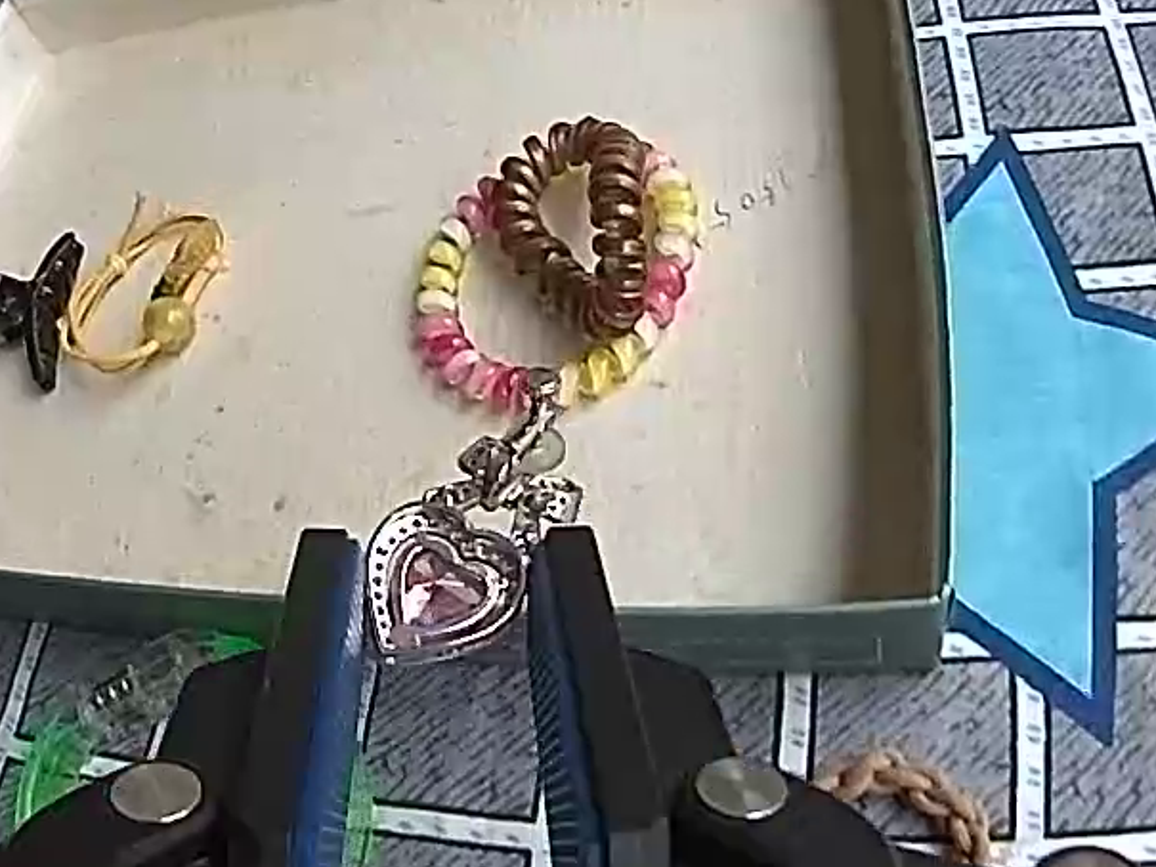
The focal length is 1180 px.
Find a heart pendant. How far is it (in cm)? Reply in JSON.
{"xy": [442, 585], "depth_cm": 13.6}
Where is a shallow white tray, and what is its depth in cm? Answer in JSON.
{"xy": [314, 84], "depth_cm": 33.6}
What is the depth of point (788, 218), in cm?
25.3
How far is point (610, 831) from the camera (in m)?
0.072
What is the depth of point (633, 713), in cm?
8.5
